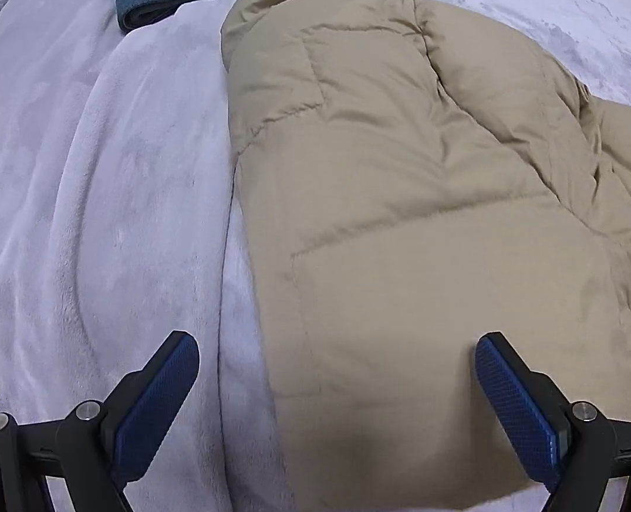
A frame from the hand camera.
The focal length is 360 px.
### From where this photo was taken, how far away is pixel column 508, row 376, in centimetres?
The depth is 8.5 cm.

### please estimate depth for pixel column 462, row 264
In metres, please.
I'd estimate 0.132 m.

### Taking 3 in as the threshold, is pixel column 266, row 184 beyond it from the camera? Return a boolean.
True

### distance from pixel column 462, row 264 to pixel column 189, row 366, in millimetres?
Estimated: 104 mm.

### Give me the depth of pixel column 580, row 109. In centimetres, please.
Estimated at 18.1 cm.

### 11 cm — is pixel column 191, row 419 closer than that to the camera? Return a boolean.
False

